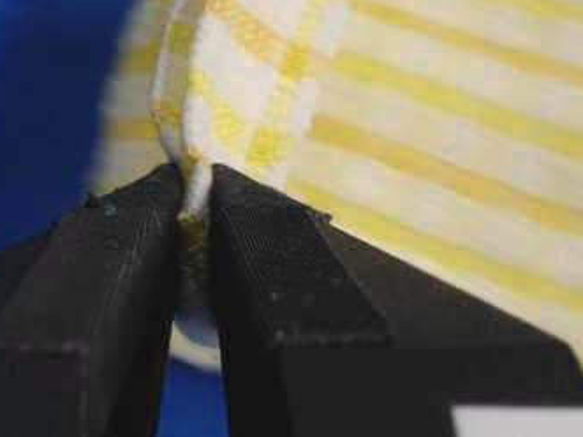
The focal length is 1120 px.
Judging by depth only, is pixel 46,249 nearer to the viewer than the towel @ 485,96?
Yes
